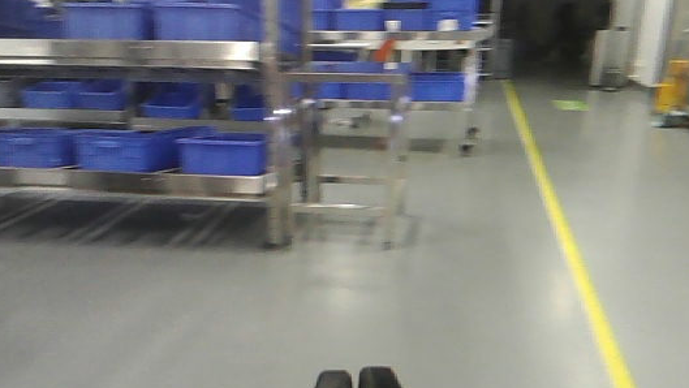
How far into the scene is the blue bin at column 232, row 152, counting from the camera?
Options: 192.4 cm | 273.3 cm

273.3 cm

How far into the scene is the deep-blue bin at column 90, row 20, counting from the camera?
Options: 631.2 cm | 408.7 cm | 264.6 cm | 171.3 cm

264.6 cm

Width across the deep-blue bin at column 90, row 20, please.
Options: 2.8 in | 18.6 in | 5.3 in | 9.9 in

5.3 in

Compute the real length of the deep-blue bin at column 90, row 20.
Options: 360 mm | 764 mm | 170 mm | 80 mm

360 mm

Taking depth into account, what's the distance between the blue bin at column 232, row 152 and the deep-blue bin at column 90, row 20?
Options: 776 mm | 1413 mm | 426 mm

776 mm

